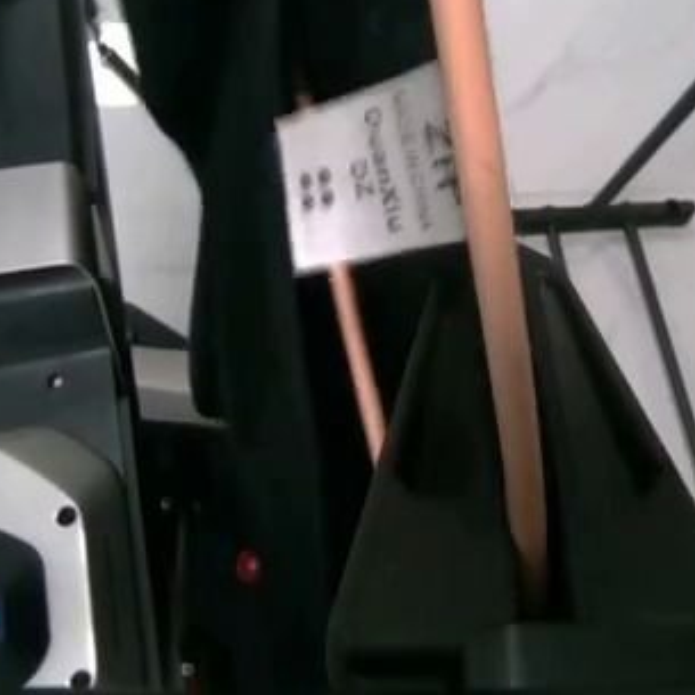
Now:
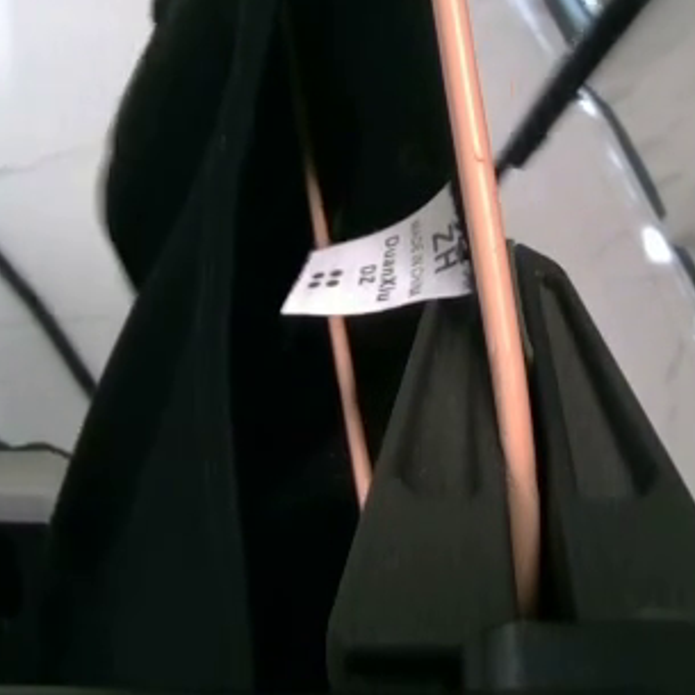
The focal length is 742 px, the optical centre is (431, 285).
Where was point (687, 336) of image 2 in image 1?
out of view
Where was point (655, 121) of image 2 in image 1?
out of view
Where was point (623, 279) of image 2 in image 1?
out of view
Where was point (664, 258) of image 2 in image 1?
out of view
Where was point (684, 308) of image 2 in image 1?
out of view
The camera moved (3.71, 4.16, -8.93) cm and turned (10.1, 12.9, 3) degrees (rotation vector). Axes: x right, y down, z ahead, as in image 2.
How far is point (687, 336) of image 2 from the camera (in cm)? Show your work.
Match in image 1: out of view, so can't triangulate
Depth ≈ 161.6 cm
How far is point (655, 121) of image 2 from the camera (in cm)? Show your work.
Match in image 1: out of view, so can't triangulate
Depth ≈ 178.0 cm
